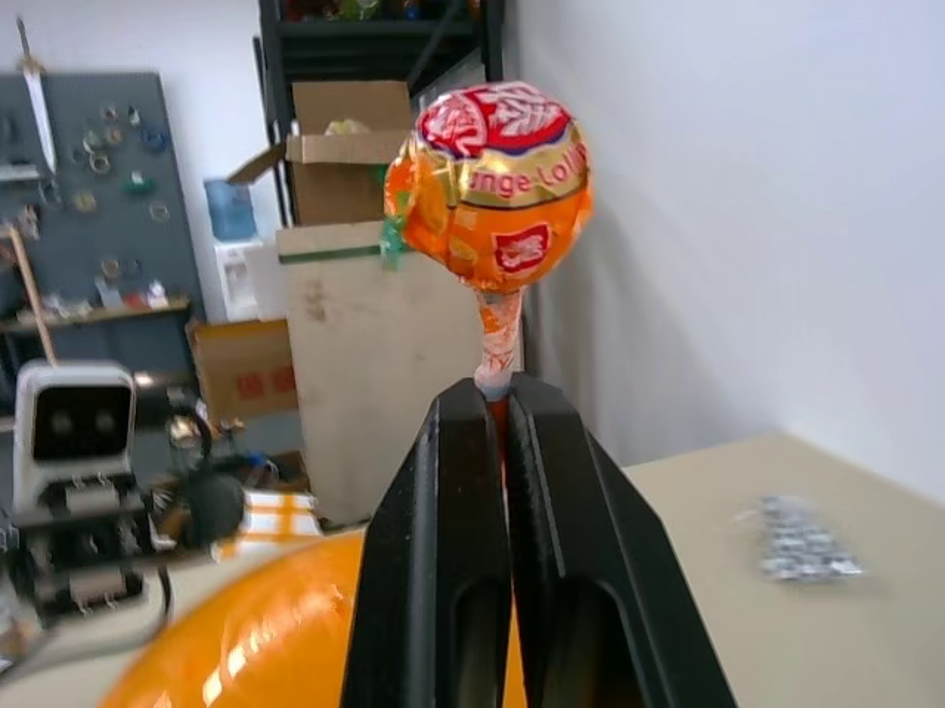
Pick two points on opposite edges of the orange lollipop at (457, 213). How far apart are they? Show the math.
Actual size ≈ 3.0 cm
Edges: (386, 179), (559, 263)
Size in the image = sqrt((559 - 386)^2 + (263 - 179)^2) = 192 px
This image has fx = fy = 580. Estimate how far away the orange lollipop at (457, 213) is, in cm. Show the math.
Distance = focal length * actual size / size in the image = 580 * 3.0 / 192 = 9.1 cm
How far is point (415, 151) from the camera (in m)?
0.089
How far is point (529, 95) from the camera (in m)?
0.090
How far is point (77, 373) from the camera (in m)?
0.262
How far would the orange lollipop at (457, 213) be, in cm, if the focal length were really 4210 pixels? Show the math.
Distance = focal length * actual size / size in the image = 4210 * 3.0 / 192 = 65.8 cm
